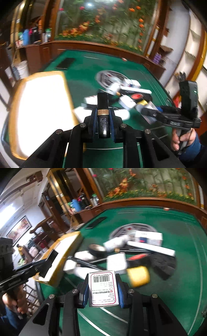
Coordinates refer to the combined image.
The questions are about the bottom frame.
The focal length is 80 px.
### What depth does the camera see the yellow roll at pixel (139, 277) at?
12.9 centimeters

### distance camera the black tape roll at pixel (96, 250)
22.3 centimeters

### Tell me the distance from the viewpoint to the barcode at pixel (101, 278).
9.6 centimeters

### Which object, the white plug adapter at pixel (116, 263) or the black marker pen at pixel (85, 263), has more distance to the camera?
the black marker pen

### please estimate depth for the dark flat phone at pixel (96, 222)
50.2 centimeters

